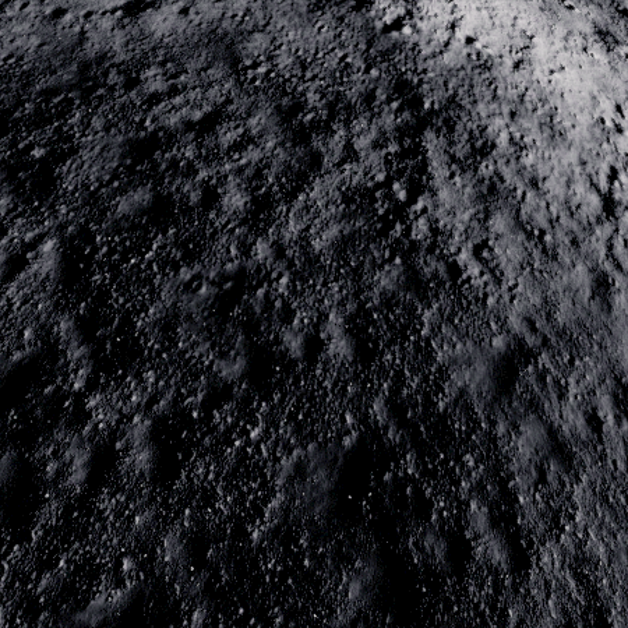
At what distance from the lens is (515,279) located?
36.7ft

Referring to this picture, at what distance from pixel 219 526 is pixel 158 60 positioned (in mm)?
11354

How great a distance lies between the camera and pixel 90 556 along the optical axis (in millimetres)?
6192

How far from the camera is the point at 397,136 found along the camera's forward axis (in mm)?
12766

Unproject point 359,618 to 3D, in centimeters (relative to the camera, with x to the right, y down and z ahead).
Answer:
(62, 444, 673)

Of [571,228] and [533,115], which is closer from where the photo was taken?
[571,228]

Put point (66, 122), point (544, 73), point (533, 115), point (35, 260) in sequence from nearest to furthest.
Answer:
point (35, 260) < point (66, 122) < point (533, 115) < point (544, 73)

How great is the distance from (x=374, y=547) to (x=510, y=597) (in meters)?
2.23

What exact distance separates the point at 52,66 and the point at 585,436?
14511 millimetres

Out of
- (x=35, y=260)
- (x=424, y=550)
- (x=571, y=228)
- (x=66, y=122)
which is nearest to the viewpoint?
(x=424, y=550)

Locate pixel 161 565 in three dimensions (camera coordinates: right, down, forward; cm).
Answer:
(-224, 365, 637)

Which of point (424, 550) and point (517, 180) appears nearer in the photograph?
point (424, 550)

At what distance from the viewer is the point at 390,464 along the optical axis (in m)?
7.98

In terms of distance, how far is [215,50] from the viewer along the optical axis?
40.1 feet

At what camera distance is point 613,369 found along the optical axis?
34.7 feet

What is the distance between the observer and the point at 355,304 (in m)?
9.45

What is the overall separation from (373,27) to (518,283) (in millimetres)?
10586

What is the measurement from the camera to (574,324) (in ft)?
36.0

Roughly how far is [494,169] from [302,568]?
38.1ft

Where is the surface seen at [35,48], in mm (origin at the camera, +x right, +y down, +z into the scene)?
(-7004, -6682, 10385)

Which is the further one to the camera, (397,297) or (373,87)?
(373,87)

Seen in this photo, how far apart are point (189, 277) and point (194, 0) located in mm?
9856

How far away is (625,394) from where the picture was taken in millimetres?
10293
